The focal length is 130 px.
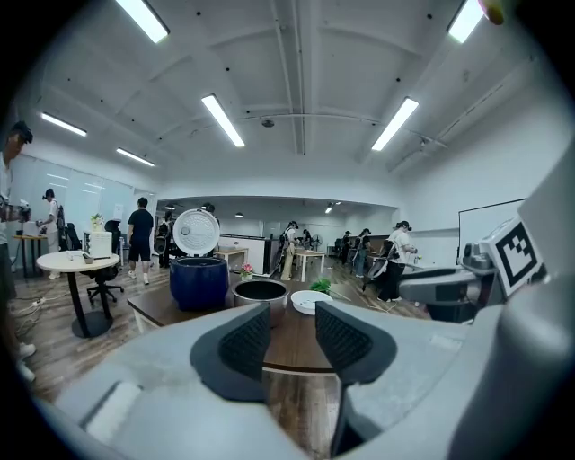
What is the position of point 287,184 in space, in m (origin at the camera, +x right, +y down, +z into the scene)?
(-0.136, -1.251, 3.296)

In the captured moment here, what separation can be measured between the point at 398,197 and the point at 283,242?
127.35 inches

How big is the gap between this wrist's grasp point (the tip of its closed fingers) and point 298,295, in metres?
0.685

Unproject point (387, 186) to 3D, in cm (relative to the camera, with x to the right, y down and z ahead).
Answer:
(247.9, -124.9, 300.8)

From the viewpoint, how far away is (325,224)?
5.314m

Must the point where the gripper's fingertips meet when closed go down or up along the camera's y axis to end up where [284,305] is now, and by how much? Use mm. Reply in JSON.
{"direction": "down", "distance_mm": 216}

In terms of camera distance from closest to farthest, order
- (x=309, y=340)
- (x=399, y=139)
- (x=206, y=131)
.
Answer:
1. (x=309, y=340)
2. (x=399, y=139)
3. (x=206, y=131)

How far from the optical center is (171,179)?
3.674 m

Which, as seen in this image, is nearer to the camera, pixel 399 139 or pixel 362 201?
pixel 399 139

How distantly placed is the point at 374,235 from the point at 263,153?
440.1 centimetres

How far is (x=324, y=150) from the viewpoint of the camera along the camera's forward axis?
10.335 ft

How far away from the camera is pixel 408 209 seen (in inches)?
109.36

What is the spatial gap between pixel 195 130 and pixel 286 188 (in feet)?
9.079

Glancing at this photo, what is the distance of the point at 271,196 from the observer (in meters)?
3.339

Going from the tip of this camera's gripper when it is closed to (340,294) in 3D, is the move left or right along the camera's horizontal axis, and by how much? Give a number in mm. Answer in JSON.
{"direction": "right", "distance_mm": 306}

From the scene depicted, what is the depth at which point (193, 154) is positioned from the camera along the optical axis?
11.492 feet

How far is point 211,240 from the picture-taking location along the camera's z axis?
0.740 meters

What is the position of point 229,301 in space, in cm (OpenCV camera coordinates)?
(-32.8, 35.1, 62.8)

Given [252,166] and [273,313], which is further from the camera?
[252,166]

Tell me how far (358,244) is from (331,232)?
147.3 cm

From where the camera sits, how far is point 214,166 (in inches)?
137.25

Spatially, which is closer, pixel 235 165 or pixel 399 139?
pixel 399 139

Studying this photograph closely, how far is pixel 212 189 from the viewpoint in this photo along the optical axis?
350.9cm

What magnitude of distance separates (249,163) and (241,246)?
2.278 metres

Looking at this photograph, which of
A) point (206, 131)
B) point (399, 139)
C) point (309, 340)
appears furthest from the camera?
point (206, 131)

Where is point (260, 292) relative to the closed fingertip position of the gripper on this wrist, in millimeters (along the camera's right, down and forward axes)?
(-157, 223, 494)

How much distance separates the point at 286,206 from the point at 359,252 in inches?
123.11
